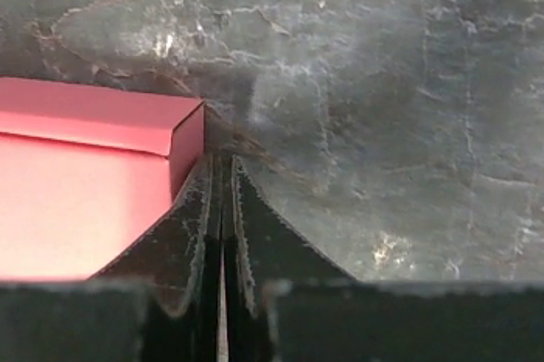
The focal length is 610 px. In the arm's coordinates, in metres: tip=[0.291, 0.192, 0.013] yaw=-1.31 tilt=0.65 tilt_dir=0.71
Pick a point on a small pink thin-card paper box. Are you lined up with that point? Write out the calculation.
Small pink thin-card paper box: pixel (16, 179)
Going straight down, the gripper lands at: (224, 162)
Error right in the picture ≈ -0.044 m
Error up in the picture ≈ 0.000 m
Picture right, in the arm's axes = (cos(yaw), sin(yaw)) = (cos(-1.31), sin(-1.31)) = (0.258, -0.966)
Picture up, in the arm's axes = (-sin(yaw), cos(yaw)) = (0.966, 0.258)
Move = error right * picture right + error up * picture up = -0.044 * (0.258, -0.966) + 0.000 * (0.966, 0.258) = (-0.011, 0.043) m
Target = tip + move = (0.291, 0.192) + (-0.011, 0.043) = (0.280, 0.235) m
Length of the move = sqrt((-0.011)^2 + 0.043^2) = 0.044 m
Lined up (within 0.02 m)? 0.044 >= 0.02, so no
